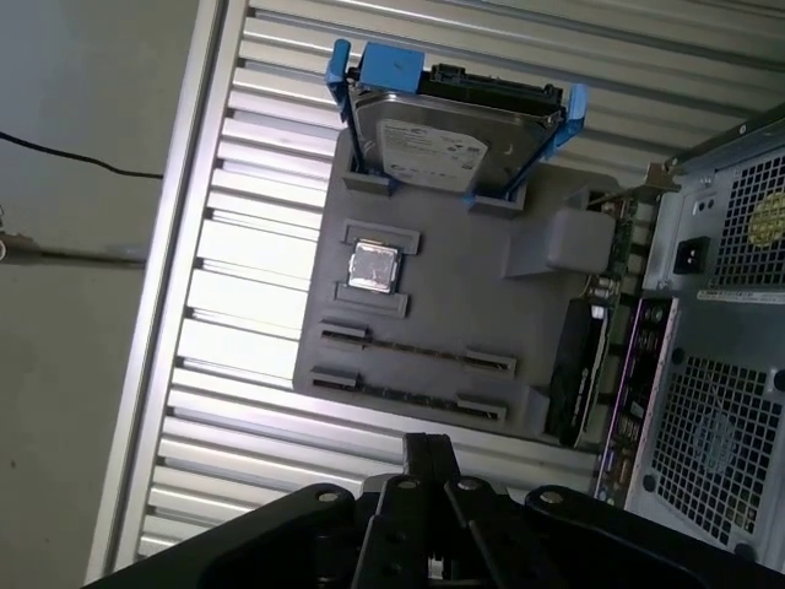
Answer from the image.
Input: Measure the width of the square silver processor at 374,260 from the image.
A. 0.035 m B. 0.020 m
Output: A.
